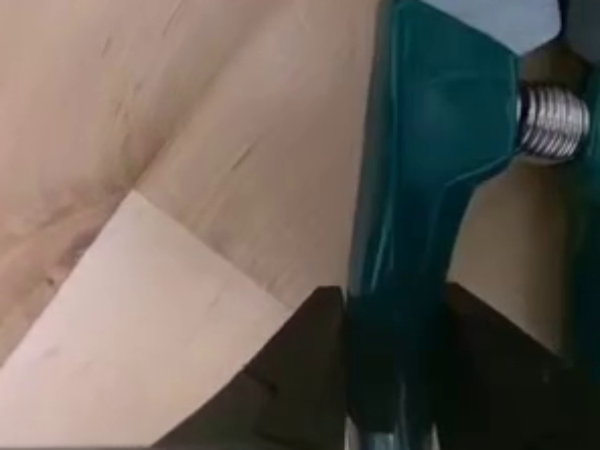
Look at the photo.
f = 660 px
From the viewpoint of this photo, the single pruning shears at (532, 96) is 0.09 metres away.
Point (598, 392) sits 0.07 metres from the camera.
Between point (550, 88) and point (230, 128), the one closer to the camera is point (550, 88).
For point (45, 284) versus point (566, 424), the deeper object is point (45, 284).
